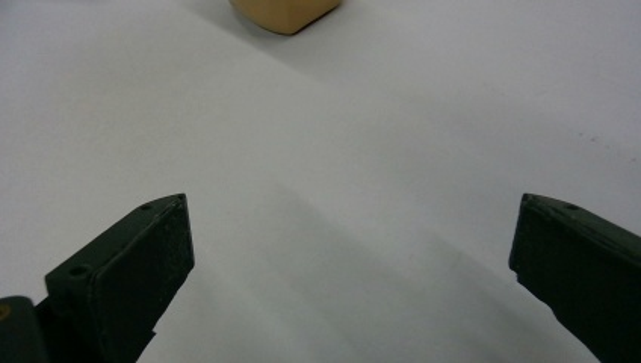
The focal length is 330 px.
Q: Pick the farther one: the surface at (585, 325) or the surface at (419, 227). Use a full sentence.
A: In terms of distance to the camera, between the surface at (585, 325) and the surface at (419, 227) the larger belongs to the surface at (419, 227).
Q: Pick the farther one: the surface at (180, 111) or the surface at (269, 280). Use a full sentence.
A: In terms of distance to the camera, between the surface at (180, 111) and the surface at (269, 280) the larger belongs to the surface at (180, 111).
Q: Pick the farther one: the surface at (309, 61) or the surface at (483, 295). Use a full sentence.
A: In terms of distance to the camera, between the surface at (309, 61) and the surface at (483, 295) the larger belongs to the surface at (309, 61).
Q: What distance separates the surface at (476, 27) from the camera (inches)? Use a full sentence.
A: The surface at (476, 27) lies at roughly 7.3 inches from the camera.
